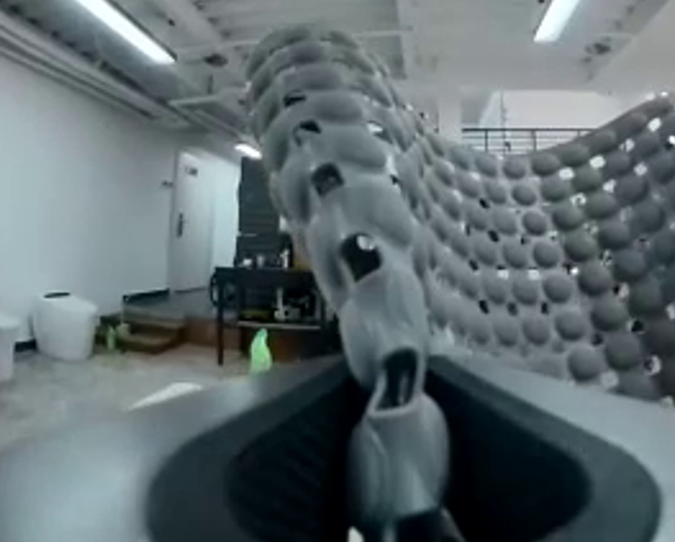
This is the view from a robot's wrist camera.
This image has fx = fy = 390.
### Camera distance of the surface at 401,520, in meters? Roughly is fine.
0.09 m

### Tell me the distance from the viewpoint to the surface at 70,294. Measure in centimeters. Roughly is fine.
298 cm

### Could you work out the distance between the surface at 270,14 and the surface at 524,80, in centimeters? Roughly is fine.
198 cm

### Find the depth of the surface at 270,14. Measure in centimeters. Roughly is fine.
200 cm

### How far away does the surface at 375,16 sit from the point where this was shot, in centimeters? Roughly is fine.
197 cm

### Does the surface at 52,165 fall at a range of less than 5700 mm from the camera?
Yes

